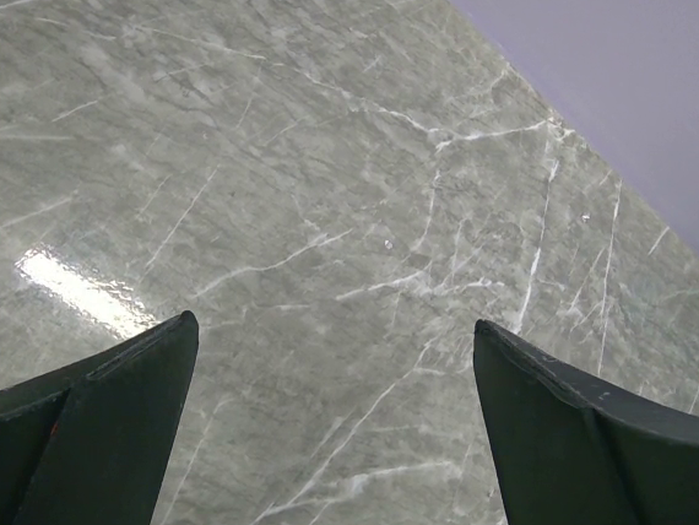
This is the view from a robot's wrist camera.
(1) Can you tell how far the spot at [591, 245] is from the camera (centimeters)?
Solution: 50
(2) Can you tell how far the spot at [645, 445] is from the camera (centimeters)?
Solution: 6
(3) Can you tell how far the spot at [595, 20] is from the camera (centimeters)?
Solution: 45
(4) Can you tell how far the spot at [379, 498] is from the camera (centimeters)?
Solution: 33
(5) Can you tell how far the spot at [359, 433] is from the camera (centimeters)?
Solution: 34
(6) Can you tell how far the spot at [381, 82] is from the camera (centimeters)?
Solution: 42
